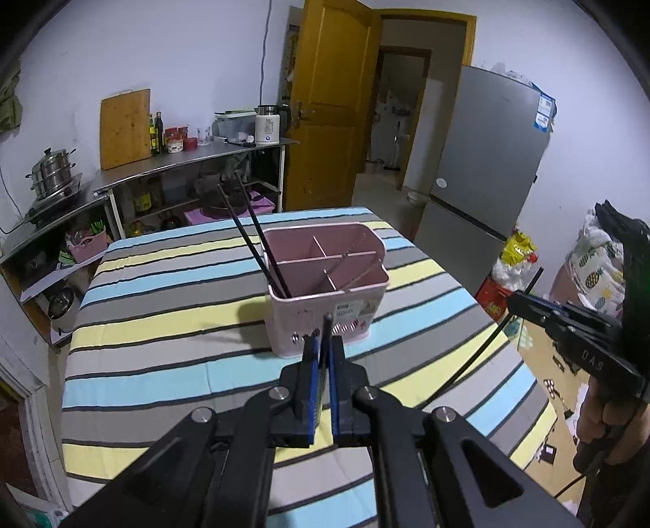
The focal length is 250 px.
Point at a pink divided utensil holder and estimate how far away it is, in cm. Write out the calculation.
Position in the image: (325, 280)
Edge pixels: (269, 293), (387, 284)
Size in the image = √((387 - 269)² + (293 - 284)²) = 118 px
Real size ≈ 13.8 cm
Depth = focal length × real size / size in the image = 250 × 13.8 / 118 = 29.2 cm
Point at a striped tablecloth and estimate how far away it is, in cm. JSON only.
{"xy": [163, 309], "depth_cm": 34.2}
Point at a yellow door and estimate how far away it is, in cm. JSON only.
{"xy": [333, 102], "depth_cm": 147.8}
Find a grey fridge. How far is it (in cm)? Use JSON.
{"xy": [488, 171], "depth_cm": 90.8}
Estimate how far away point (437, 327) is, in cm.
38.4
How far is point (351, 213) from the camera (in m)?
0.70
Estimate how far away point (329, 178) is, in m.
1.94
